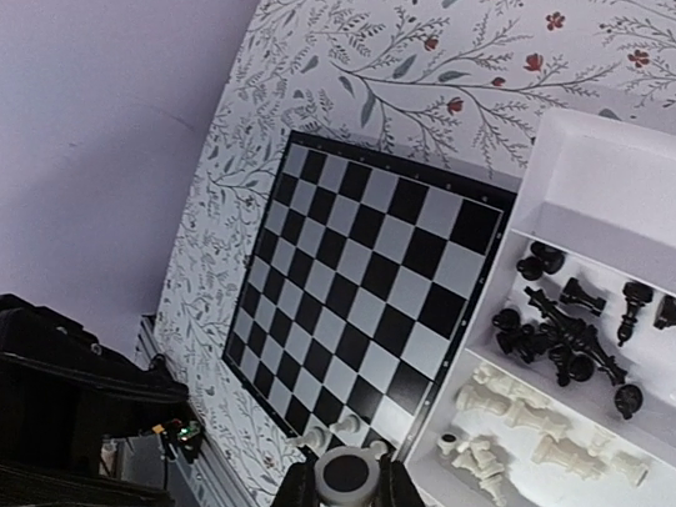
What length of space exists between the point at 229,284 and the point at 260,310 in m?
0.106

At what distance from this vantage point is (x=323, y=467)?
8.5 cm

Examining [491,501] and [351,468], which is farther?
[491,501]

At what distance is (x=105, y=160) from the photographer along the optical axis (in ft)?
2.012

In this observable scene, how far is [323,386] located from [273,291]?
11.8cm

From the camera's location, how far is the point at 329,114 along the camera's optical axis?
1.418 ft

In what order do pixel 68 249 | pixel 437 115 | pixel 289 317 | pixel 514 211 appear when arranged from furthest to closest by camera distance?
pixel 68 249 > pixel 289 317 > pixel 437 115 > pixel 514 211

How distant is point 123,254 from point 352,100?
1.684 feet

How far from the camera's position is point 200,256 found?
0.603 metres

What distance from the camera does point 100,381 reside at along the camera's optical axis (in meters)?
0.132

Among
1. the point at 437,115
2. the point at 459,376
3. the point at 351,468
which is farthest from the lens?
the point at 437,115

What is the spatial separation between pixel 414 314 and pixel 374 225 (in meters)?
0.082

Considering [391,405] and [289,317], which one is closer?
[391,405]

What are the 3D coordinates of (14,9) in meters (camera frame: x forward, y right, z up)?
(0.422, -0.467, 0.355)

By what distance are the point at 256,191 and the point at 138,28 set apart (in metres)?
0.354

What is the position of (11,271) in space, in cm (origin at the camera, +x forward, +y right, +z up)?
(57.0, -54.6, -2.8)

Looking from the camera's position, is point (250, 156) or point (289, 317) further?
point (250, 156)

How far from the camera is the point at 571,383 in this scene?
8.95 inches

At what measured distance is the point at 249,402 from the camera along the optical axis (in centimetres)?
47.3

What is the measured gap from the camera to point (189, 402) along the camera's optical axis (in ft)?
1.937

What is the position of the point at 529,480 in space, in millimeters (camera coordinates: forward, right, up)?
(236, 127, -150)

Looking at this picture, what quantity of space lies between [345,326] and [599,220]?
0.709 ft

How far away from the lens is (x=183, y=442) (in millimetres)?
562
